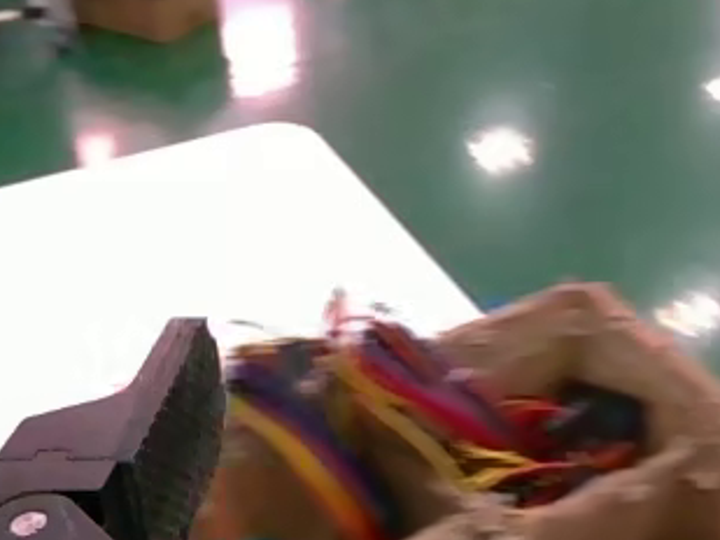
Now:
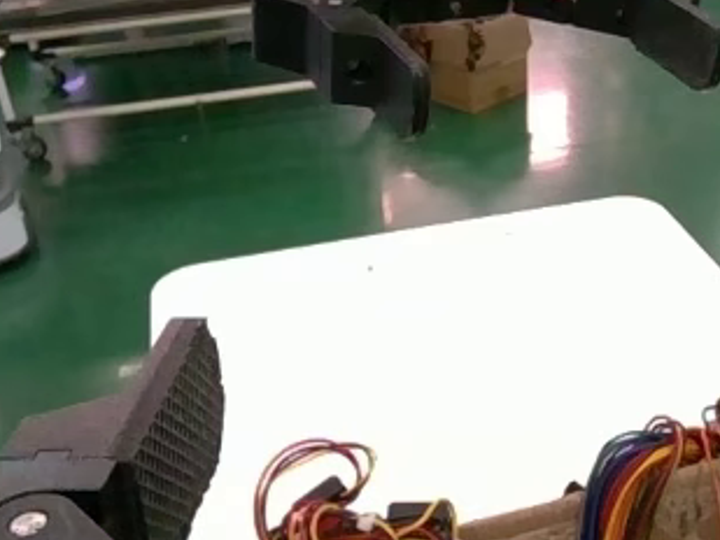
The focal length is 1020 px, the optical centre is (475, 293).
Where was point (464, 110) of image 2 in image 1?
[152, 39]
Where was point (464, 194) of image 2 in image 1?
[162, 126]
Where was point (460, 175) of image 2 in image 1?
[156, 108]
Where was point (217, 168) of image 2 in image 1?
out of view
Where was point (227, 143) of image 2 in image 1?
out of view
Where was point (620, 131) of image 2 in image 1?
[326, 50]
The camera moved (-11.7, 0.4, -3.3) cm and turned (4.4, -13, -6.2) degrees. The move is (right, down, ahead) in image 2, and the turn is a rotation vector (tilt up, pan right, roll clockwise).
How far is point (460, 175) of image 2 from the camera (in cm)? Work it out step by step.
Same point in image 1: (156, 108)
Lens distortion: small
With the camera's turn undone = (156, 108) rotated by (-4.4, 13, 6.2) degrees = (415, 175)
Disparity in x = 415 − 460 = -45 px
Pixels from centre = 415 − 475 = -60 px
Depth = (focal length × move right − pixels from centre × move ahead) / disparity = (1020 × (-11.7) − (-60) × (-3.3)) / (-45) = (-11934 − 198) / (-45) = -12132 / (-45) = 269.6 cm
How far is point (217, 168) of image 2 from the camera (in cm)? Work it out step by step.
Same point in image 1: out of view, so can't triangulate
Estimated depth ≈ 272.4 cm
